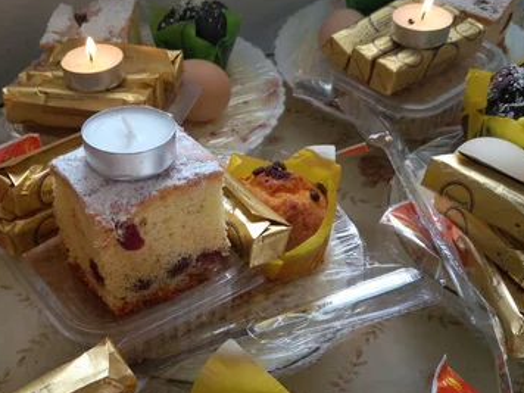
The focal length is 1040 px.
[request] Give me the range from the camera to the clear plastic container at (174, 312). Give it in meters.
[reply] 0.434m
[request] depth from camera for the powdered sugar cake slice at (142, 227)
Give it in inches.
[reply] 16.5in
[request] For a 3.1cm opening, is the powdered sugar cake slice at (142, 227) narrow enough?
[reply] no
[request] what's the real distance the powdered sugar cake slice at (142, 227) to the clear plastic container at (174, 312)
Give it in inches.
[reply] 1.6in
